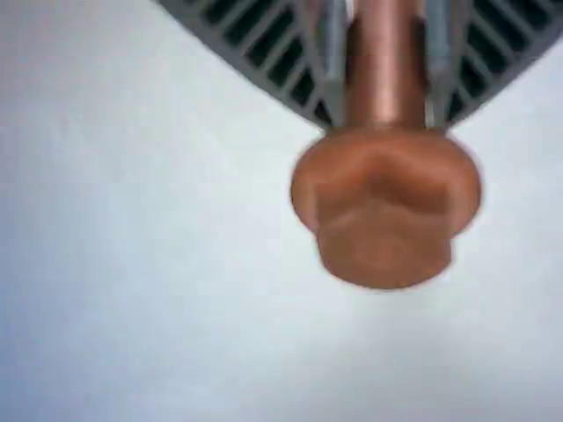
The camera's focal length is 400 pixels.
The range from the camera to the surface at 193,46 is 12.6cm.
